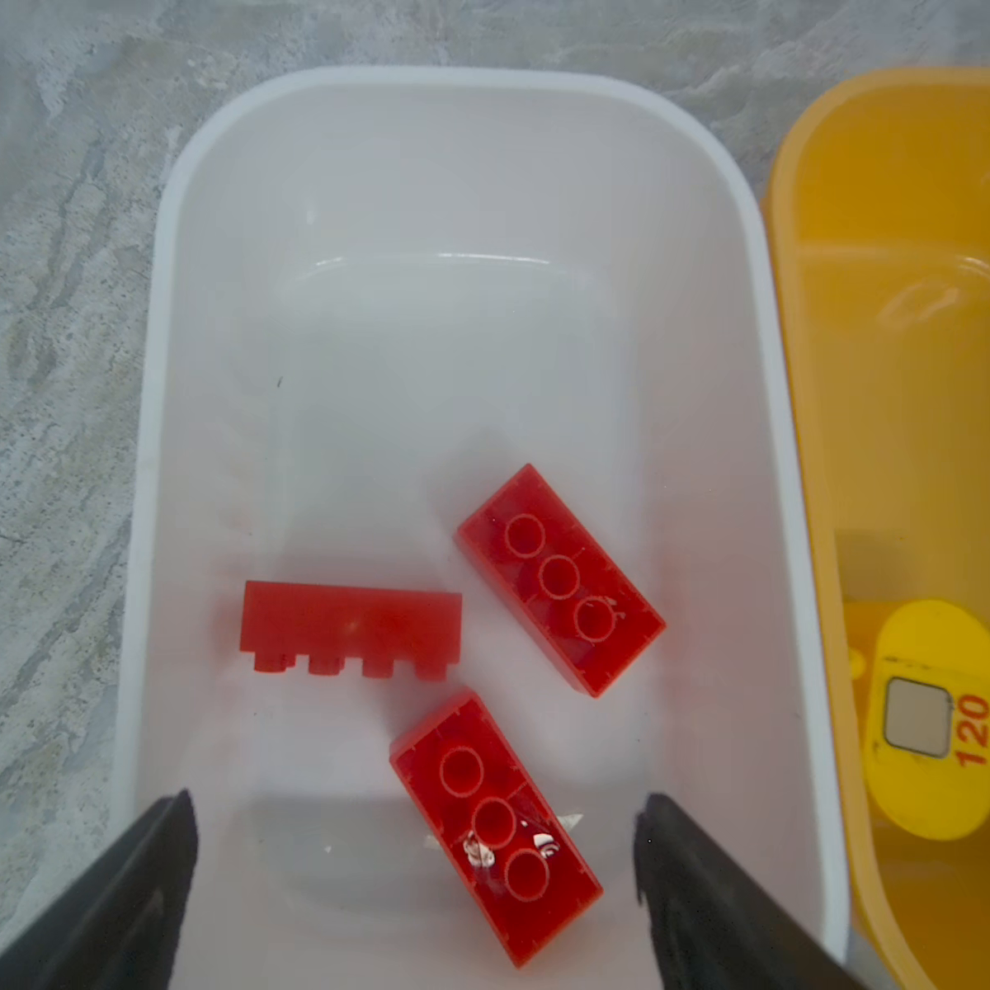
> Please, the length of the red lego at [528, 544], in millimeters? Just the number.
64
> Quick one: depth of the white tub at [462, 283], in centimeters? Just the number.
21.1
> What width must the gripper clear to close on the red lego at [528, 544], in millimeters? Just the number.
34
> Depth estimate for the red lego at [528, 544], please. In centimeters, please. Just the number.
17.7
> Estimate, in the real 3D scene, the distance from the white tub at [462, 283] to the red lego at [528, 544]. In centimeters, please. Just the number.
9.8
